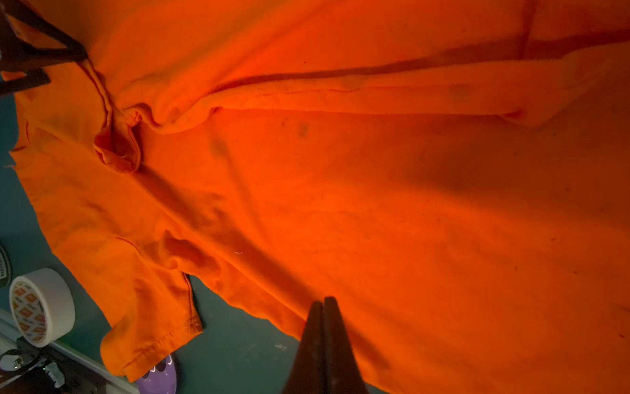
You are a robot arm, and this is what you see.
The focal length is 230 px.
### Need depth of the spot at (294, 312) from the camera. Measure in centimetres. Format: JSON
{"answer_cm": 18.7}

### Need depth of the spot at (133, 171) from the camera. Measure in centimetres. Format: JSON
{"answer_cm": 22.2}

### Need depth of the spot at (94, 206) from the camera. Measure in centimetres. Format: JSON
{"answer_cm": 26.2}

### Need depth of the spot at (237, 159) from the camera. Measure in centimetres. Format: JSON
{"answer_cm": 18.7}

